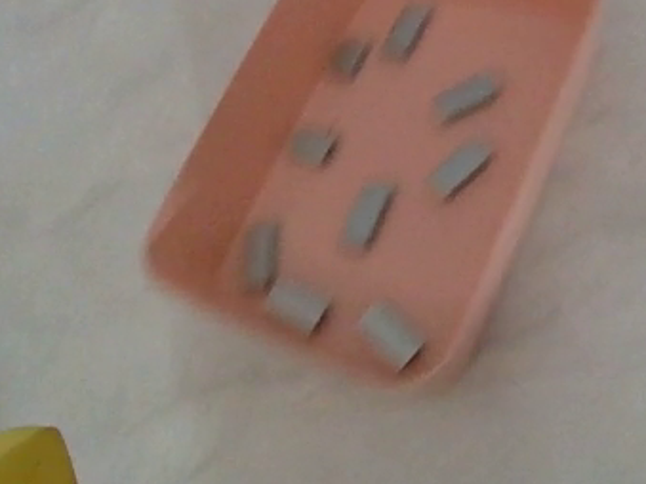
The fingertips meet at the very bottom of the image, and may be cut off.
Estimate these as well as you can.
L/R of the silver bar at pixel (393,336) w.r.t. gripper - Left
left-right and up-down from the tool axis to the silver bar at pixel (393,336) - 2 cm left, 10 cm down
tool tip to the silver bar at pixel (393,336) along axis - 16 cm
